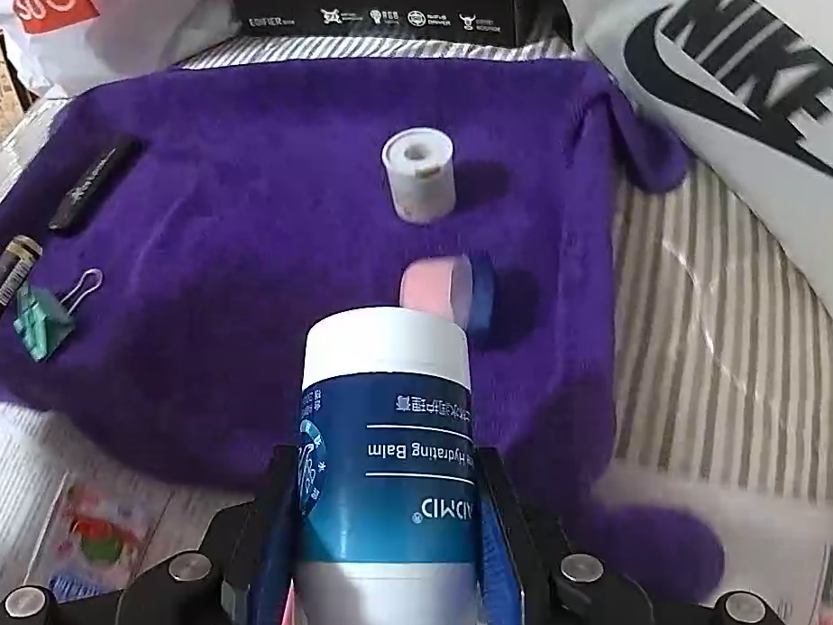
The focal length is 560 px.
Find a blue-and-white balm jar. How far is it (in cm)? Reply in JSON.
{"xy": [386, 601], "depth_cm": 8.8}
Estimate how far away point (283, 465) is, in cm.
10.7
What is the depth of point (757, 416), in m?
0.173
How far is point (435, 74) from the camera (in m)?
0.256
